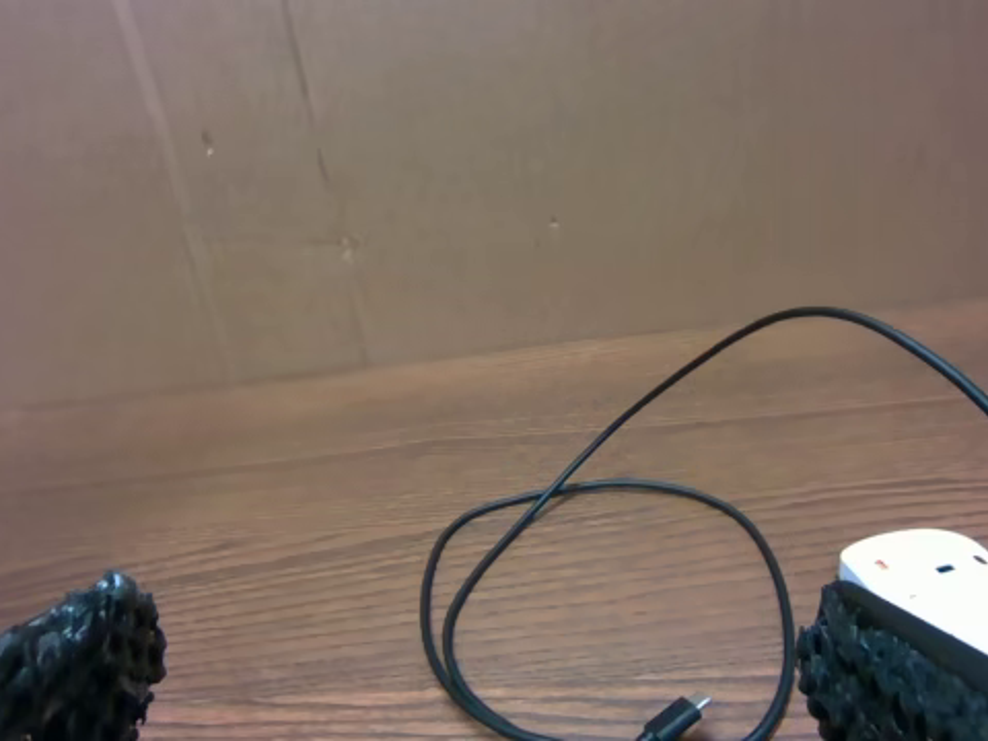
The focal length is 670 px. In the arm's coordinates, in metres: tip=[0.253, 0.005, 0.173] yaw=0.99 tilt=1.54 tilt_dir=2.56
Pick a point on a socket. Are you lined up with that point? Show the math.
Socket: at (954, 560)
Spot straight below the gripper: below the picture
Error right in the picture ≈ 0.181 m
Error up in the picture ≈ 0.157 m
Picture right, in the arm's axes = (cos(yaw), sin(yaw)) = (cos(0.99), sin(0.99)) = (0.549, 0.836)
Picture up, in the arm's axes = (-sin(yaw), cos(yaw)) = (-0.836, 0.549)
Move = error right · picture right + error up · picture up = 0.181 · (0.549, 0.836) + 0.157 · (-0.836, 0.549) = (-0.032, 0.238) m
New position = tip + move = (0.253, 0.005) + (-0.032, 0.238) = (0.221, 0.243) m
Length of the move = √((-0.032)² + 0.238²) = 0.240 m
Lined up (within 0.02 m)? 0.240 ≥ 0.02, so no
